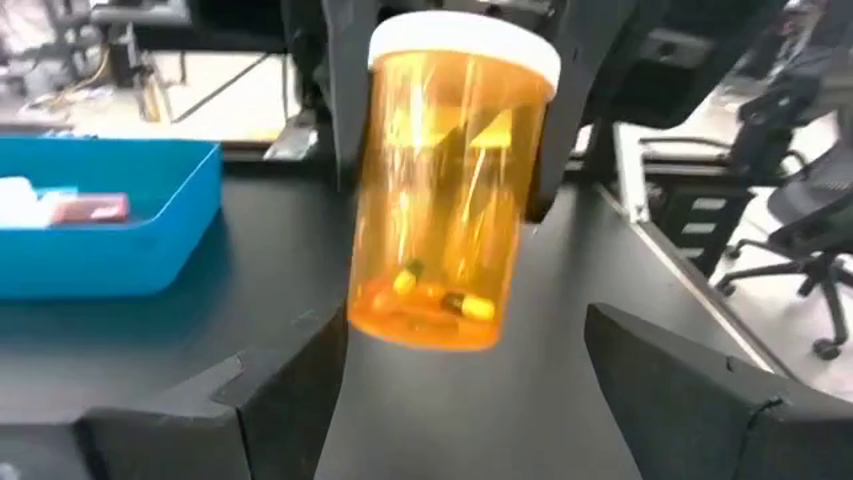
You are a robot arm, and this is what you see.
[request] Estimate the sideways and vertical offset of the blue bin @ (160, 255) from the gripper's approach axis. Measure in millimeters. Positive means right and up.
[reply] [-217, -65]
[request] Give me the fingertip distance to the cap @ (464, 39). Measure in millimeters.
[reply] 64
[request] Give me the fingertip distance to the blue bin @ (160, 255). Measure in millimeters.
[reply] 308
